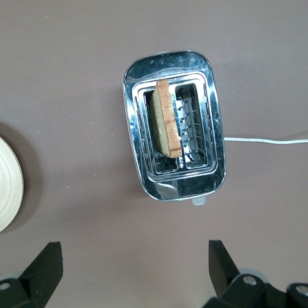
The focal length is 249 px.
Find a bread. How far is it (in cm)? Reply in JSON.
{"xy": [165, 118], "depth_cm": 32.8}
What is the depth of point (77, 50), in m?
0.571
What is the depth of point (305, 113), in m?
0.580
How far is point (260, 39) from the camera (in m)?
0.560
